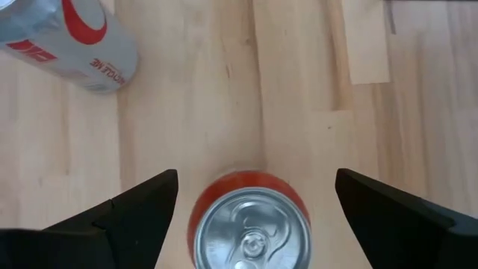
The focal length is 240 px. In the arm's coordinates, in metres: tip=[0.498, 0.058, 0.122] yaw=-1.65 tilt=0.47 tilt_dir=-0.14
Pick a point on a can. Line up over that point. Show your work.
Can: pixel (63, 34)
Spot straight below the gripper: (259, 177)
Error right in the picture: about -0.107 m
Error up in the picture: about 0.077 m
Picture right, in the arm's axes = (cos(yaw), sin(yaw)) = (cos(-1.65), sin(-1.65)) = (-0.079, -0.997)
Picture up, in the arm's axes = (-sin(yaw), cos(yaw)) = (0.997, -0.079)
Move = error right * picture right + error up * picture up = -0.107 * (-0.079, -0.997) + 0.077 * (0.997, -0.079) = (0.085, 0.101) m
New position = tip + move = (0.498, 0.058) + (0.085, 0.101) = (0.583, 0.159) m
Length of the move = sqrt(0.085^2 + 0.101^2) = 0.132 m
Lined up already (within 0.02 m)? 0.132 >= 0.02, so no
